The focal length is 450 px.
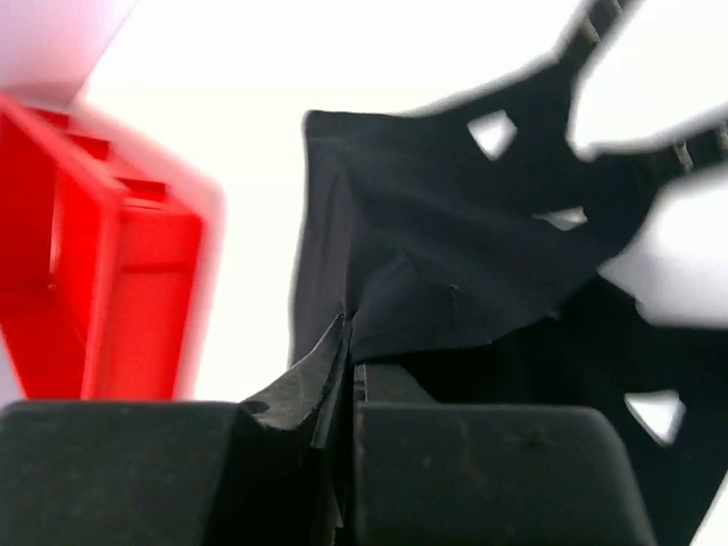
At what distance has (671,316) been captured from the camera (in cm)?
15.3

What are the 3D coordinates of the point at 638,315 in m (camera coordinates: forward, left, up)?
(0.160, -0.096, -0.016)

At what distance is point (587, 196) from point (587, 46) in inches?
2.26

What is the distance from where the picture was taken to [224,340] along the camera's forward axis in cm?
34.7

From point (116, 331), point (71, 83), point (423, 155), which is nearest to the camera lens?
point (423, 155)

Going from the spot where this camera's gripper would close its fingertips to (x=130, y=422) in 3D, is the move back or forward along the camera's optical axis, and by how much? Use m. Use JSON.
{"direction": "back", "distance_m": 0.116}

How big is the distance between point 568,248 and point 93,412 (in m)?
0.167

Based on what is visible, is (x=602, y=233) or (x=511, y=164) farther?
(x=511, y=164)

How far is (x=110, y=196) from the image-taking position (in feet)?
0.961

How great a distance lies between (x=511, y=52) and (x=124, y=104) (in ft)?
1.404

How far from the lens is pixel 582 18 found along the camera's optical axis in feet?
0.557

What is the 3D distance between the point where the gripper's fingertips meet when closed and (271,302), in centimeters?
16.9

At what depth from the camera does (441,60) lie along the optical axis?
211 millimetres

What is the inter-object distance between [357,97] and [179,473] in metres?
0.243

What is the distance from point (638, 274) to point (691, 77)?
68mm

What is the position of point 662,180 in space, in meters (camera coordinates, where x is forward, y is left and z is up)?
(0.154, -0.101, 0.031)

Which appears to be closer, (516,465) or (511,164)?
(516,465)

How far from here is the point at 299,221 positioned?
28.3 cm

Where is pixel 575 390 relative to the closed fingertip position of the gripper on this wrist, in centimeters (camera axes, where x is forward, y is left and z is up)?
(1.9, -8.2, -2.7)

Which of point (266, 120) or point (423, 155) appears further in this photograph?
point (266, 120)

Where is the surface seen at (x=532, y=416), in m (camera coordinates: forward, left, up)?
(0.033, -0.012, -0.011)

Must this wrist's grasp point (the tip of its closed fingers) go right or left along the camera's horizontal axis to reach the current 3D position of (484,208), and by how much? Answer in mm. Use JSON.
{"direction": "right", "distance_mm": 51}

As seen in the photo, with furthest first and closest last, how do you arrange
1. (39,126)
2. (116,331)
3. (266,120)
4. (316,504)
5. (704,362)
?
1. (39,126)
2. (116,331)
3. (266,120)
4. (704,362)
5. (316,504)

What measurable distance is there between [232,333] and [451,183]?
0.218 metres

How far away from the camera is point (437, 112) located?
0.697 ft

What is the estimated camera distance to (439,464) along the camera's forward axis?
0.031 m

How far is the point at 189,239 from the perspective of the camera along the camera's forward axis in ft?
1.162
